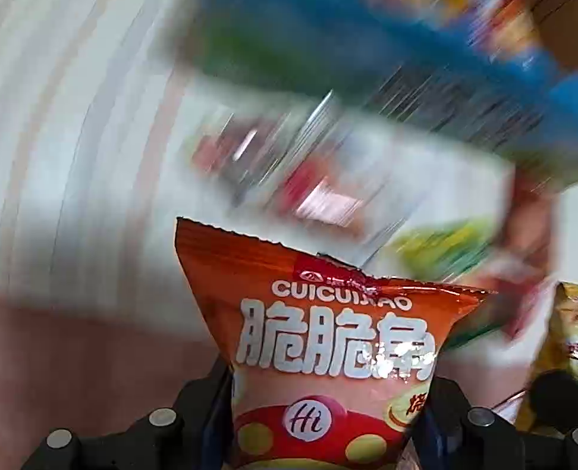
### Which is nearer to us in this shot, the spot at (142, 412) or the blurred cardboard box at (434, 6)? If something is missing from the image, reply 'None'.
The spot at (142, 412)

